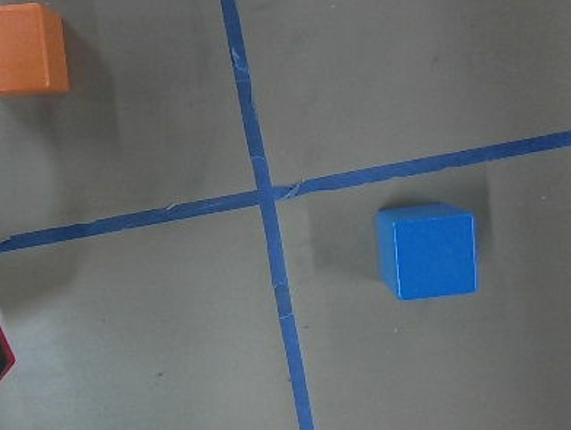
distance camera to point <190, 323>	0.459 m
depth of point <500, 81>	0.449 m
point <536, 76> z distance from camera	0.450 m
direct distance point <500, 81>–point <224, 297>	0.231 m
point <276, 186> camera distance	0.450 m
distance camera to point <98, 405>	0.464 m
